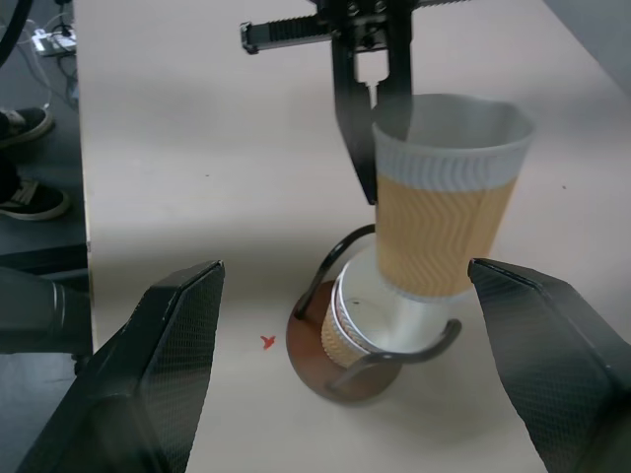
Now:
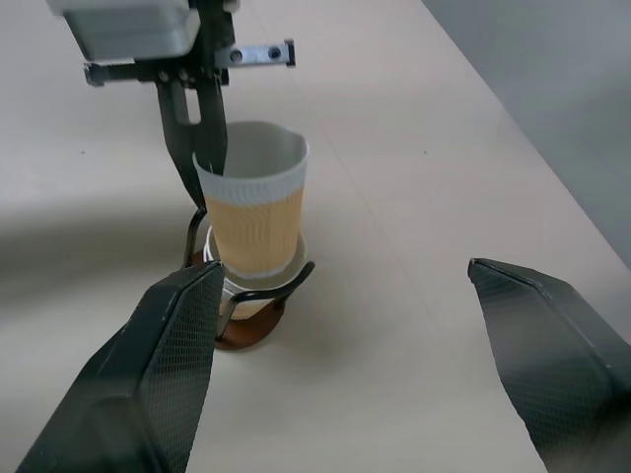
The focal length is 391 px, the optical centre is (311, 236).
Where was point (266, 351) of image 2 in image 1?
[382, 409]
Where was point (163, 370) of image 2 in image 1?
on the gripper
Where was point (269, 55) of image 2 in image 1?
moved
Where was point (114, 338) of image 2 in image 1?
on the gripper
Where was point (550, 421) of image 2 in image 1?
on the gripper
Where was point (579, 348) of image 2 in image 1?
on the gripper
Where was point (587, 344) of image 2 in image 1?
on the gripper
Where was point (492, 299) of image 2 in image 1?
on the gripper
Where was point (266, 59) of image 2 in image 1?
moved
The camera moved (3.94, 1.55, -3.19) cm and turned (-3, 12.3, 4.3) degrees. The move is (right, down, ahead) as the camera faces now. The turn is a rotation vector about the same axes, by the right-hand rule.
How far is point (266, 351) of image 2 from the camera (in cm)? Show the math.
In image 1: (382, 409)
Lens distortion: small
Without the rotation = (382, 409) rotated by (3, -12.3, -4.3) degrees = (308, 380)
Disparity in x = 308 - 266 = 42 px
Pixels from centre = 308 - 311 = -3 px
Depth = (focal length × move right - pixels from centre × move ahead) / disparity = (391 × 3.94 - (-3) × (-3.19)) / 42 = (1540.54 - 9.57) / 42 = 1530.97 / 42 = 36.5 cm
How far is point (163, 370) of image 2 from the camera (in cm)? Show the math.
In image 1: it moves with the camera, so can't triangulate
Estimated depth ≈ 6.4 cm
